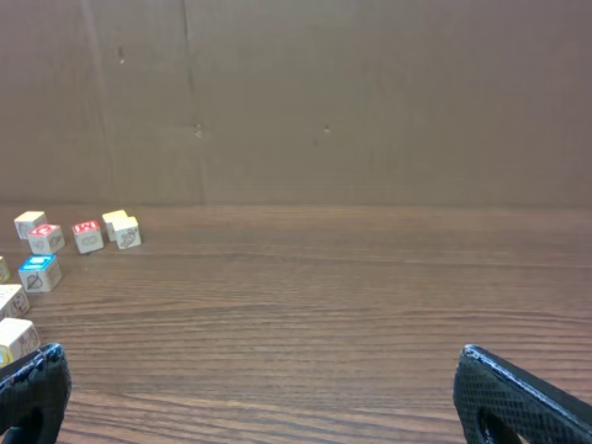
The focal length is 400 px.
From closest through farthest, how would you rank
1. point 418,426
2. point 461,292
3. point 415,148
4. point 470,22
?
1. point 418,426
2. point 461,292
3. point 470,22
4. point 415,148

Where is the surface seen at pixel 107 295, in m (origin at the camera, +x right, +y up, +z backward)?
(-0.204, -0.080, -0.416)

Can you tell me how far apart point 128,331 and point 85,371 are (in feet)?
0.18

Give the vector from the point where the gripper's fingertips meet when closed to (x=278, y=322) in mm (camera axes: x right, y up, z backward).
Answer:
(-9, -61, -287)

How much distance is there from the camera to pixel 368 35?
0.52m

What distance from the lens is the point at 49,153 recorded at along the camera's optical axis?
0.61 meters

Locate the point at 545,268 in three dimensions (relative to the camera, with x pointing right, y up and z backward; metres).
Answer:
(0.279, -0.052, -0.473)

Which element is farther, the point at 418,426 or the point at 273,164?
the point at 273,164

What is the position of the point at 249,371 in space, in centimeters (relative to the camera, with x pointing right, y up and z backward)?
(-3.8, -12.3, -32.6)

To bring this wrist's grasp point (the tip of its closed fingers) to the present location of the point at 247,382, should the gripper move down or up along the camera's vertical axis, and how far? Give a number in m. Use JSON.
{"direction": "down", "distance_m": 0.094}

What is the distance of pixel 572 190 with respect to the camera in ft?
1.99

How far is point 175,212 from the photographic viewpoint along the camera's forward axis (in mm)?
610

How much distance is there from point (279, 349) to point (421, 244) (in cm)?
25.4

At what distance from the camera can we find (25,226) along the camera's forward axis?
1.700 ft

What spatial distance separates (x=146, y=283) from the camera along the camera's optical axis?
438 mm

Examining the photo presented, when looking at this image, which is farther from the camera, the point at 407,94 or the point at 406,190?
the point at 406,190

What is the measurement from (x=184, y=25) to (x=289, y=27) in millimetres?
140

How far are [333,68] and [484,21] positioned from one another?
188 millimetres

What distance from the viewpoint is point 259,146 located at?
0.59 metres

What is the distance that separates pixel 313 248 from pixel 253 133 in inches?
7.70

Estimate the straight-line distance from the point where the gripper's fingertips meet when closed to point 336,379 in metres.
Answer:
0.25

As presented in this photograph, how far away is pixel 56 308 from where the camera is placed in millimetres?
393

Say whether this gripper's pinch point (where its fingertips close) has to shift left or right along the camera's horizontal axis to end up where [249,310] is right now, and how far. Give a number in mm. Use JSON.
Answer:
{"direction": "left", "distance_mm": 38}

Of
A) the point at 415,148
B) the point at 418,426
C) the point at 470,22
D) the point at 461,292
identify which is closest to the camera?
the point at 418,426

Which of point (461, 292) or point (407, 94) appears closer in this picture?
point (461, 292)

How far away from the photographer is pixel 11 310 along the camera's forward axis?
0.36m

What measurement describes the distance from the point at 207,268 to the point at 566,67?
1.684 ft
